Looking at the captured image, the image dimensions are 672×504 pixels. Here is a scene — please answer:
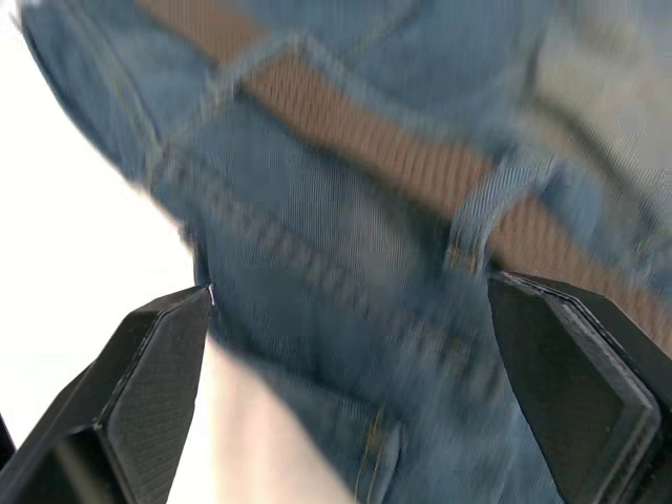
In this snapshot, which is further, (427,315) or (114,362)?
(427,315)

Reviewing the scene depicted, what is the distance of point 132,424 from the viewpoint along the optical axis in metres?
0.063

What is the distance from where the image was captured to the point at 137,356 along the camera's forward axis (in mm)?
67

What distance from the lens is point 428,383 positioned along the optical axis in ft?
0.457

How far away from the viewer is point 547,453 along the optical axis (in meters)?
0.075

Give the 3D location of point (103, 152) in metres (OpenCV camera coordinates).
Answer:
(-0.123, -0.050, 0.216)

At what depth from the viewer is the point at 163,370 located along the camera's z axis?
0.074 metres

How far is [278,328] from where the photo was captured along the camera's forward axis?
16.4 centimetres

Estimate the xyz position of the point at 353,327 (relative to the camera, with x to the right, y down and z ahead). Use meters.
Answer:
(0.006, 0.029, 0.150)

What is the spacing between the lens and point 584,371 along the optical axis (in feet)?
0.210

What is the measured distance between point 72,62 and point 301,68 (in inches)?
5.36

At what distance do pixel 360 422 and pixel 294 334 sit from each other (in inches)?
1.60

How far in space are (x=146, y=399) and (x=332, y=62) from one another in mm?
148

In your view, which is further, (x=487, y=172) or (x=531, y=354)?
(x=487, y=172)

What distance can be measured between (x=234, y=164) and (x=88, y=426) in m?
0.135

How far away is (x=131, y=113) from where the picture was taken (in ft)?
0.648

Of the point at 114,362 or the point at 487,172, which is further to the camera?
the point at 487,172

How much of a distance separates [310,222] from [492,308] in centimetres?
8.1

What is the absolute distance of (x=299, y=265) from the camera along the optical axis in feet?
0.526

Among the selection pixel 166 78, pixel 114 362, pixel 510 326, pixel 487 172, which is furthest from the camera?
pixel 166 78

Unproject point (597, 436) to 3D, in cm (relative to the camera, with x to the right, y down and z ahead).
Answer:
(3.9, 2.9, 6.2)

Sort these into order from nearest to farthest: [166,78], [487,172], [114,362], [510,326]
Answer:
[114,362] → [510,326] → [487,172] → [166,78]

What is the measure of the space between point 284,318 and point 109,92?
14.7 centimetres
